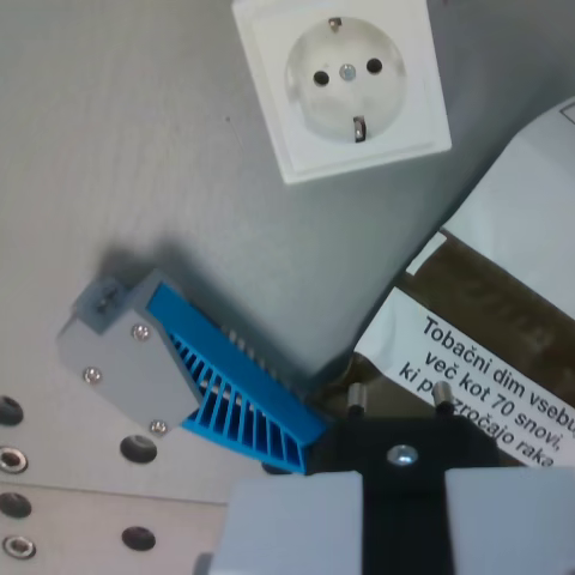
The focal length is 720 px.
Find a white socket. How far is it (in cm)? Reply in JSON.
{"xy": [344, 71], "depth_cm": 25.3}
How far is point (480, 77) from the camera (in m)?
0.288
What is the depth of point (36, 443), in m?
0.365
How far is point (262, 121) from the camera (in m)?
0.294
